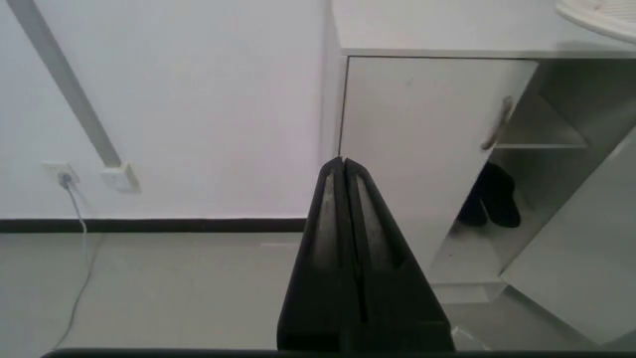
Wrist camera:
Is the spot at pixel [89, 266] less than 67 cm from the camera?
No
Which is more close to camera, the spot at pixel [515, 114] or the spot at pixel [225, 254]? Reply in plain English.
That's the spot at pixel [515, 114].
Depth to the spot at pixel [66, 270], please. [cm] Reply in plain English.
Roughly 113.8 cm.
Report the depth value at the spot at pixel [141, 324]. [cm] Reply in plain English.
Roughly 103.1 cm from the viewpoint.
